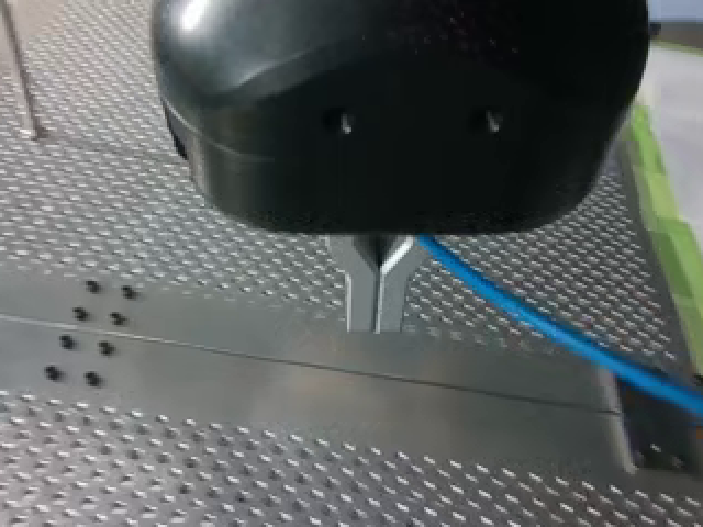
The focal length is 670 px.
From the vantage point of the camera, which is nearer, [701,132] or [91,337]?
[91,337]

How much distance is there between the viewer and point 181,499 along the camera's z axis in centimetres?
44.8

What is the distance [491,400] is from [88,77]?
0.58 metres

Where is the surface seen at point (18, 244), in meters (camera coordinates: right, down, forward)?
(-0.296, -0.017, 0.587)

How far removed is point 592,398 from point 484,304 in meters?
0.12

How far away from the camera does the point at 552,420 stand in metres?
0.54

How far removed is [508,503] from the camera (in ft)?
1.58

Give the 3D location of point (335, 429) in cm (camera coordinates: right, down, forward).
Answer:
(-1.3, 12.6, 50.4)

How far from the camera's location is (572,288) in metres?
0.65

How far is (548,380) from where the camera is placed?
56.6 centimetres

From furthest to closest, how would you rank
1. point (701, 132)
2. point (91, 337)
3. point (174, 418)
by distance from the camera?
1. point (701, 132)
2. point (91, 337)
3. point (174, 418)

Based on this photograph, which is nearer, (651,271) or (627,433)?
(627,433)

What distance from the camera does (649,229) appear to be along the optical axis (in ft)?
2.40

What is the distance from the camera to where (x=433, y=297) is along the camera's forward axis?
0.61 metres

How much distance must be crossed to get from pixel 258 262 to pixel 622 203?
417 millimetres

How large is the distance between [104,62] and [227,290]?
1.296ft

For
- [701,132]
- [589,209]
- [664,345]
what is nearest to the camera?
[664,345]

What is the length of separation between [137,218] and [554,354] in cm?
40.3

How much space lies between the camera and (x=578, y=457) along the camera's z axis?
1.701ft

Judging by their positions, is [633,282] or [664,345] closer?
[664,345]

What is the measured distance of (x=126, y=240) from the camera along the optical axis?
24.01 inches

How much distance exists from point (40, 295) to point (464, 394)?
1.186ft

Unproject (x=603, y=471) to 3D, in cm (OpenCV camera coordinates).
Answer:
(19.1, 15.8, 51.3)
